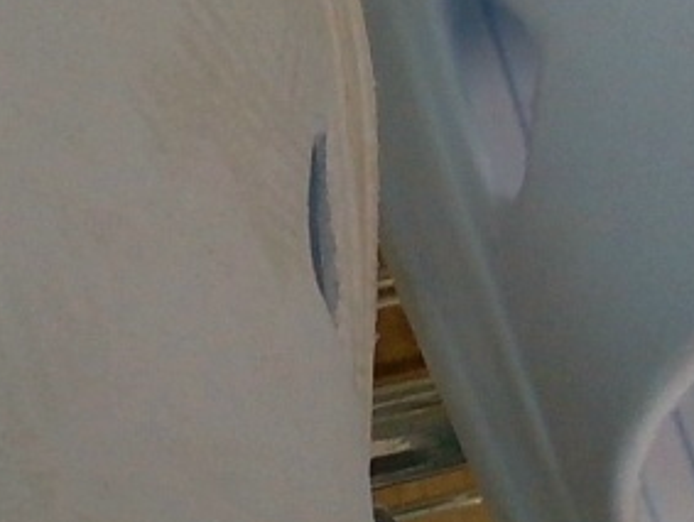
Operator: Camera distance of the point at column 126, row 484?
Robot: Around 59 mm.
Operator: Quick one: depth of the point at column 290, row 449?
Robot: Around 67 mm.
Operator: the depth at the point at column 148, row 30?
Robot: Around 67 mm.
Operator: Estimate, in the real 3D scene, the distance from the point at column 60, row 1 to the point at column 111, row 82.
Robot: Around 7 mm.
Operator: What's the distance to the point at column 60, row 1 from the camera position?
Robot: Around 65 mm.
Operator: How much distance lies between the point at column 290, row 449 and the point at column 148, row 30, point to point?
Robot: Around 30 mm.
Operator: the depth at the point at column 111, row 82?
Robot: Around 65 mm.
Operator: what depth is the point at column 212, row 464 at
Robot: Around 62 mm.
